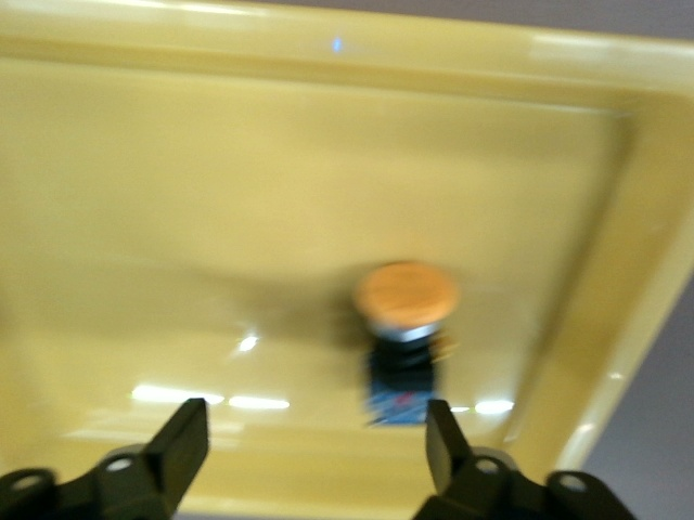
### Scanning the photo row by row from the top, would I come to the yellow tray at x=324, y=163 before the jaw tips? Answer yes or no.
Yes

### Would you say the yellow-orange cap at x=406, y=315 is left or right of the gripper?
right

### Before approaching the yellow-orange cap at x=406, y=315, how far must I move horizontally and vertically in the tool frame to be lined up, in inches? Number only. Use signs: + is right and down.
[1.4, -1.4]

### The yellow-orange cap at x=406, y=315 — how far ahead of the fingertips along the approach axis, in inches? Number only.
0.7

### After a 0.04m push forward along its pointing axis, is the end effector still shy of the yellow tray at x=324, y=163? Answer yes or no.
No

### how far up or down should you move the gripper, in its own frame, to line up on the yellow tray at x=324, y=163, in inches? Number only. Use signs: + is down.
-3.9

